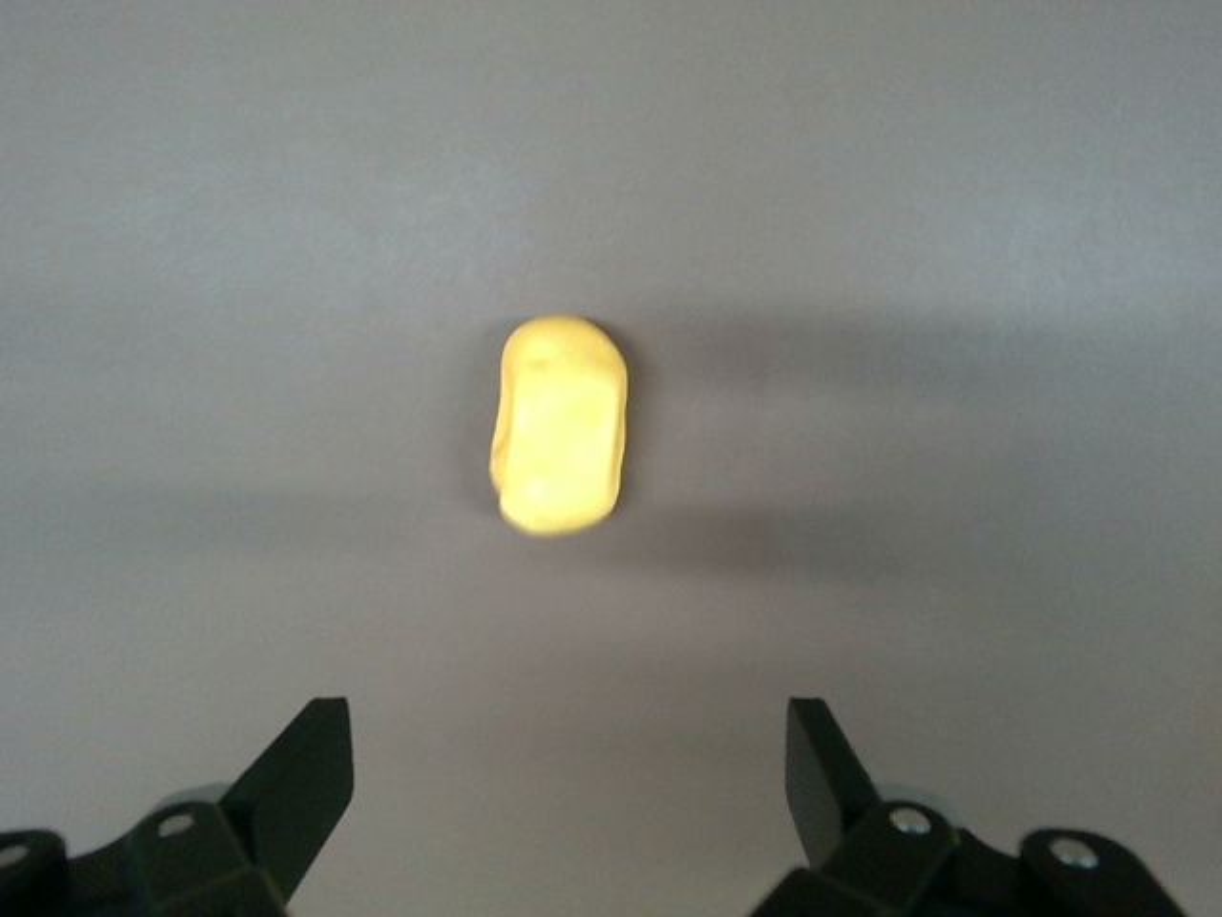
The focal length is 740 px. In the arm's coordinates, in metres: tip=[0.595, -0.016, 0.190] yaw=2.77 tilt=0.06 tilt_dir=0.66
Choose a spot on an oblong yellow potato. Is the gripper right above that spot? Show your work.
Oblong yellow potato: pixel (558, 440)
Where the gripper would land: (607, 544)
Error right in the image ≈ -0.015 m
Error up in the image ≈ 0.055 m
Image right, in the arm's axes = (cos(yaw), sin(yaw)) = (cos(2.77), sin(2.77)) = (-0.932, 0.363)
Image up, in the arm's axes = (-sin(yaw), cos(yaw)) = (-0.363, -0.932)
Move = error right · image right + error up · image up = -0.015 · (-0.932, 0.363) + 0.055 · (-0.363, -0.932) = (-0.006, -0.057) m
New position = tip + move = (0.595, -0.016) + (-0.006, -0.057) = (0.589, -0.073) m
Distance to move = √((-0.006)² + (-0.057)²) = 0.057 m
Lined up (within 0.02 m)? 0.057 ≥ 0.02, so no
